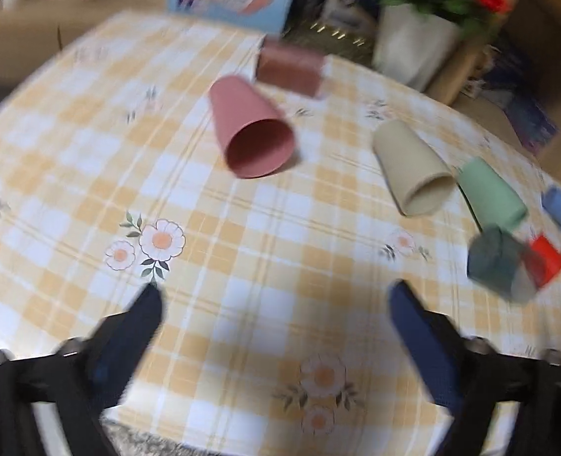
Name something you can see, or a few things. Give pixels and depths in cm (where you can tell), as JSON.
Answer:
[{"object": "pink cup", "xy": [250, 134]}, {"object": "checked tablecloth", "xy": [227, 266], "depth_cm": 24.9}]

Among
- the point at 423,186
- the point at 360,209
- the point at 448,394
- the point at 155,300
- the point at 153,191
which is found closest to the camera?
the point at 448,394

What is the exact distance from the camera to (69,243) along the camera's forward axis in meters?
0.218

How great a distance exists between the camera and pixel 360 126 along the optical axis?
0.396 metres

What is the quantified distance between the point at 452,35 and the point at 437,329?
54.7 centimetres

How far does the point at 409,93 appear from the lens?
500 millimetres

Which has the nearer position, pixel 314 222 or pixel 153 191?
pixel 153 191

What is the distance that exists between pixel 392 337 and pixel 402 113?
0.363 m

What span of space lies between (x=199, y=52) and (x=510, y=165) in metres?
0.630

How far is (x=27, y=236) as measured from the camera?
20.6cm

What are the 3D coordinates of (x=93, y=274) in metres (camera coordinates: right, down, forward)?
(-0.150, 0.041, 0.213)

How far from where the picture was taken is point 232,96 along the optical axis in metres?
0.276

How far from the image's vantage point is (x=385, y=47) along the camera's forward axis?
49.5 centimetres

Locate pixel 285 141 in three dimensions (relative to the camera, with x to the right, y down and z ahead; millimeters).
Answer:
(5, -86, 296)

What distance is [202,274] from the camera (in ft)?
0.788

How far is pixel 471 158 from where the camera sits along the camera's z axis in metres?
0.450

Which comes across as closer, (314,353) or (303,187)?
(314,353)

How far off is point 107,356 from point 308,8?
0.792 metres
